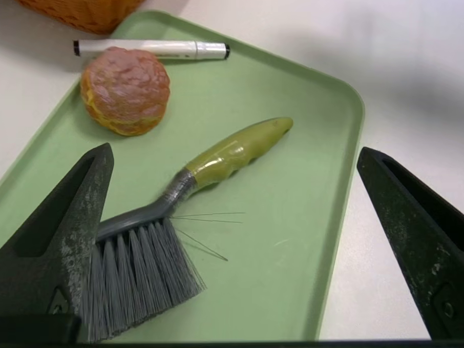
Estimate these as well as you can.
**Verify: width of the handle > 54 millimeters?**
no

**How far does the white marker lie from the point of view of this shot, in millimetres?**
327 millimeters

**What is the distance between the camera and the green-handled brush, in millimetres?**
209 millimeters

